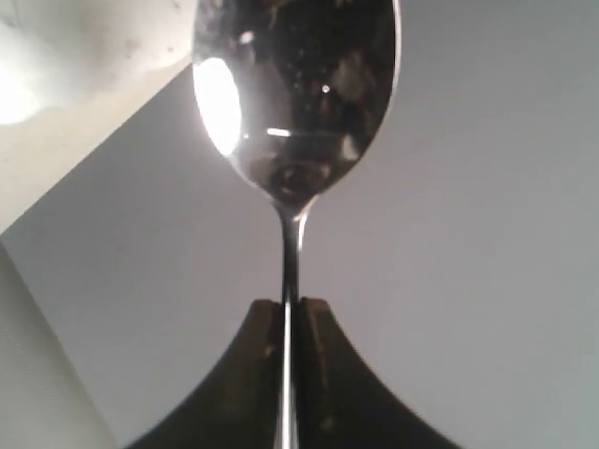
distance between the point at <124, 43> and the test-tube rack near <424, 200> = No test-tube rack visible
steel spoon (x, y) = <294, 87>
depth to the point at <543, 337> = 0.637 meters
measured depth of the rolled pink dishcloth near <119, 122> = Not in this picture
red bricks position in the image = Not found
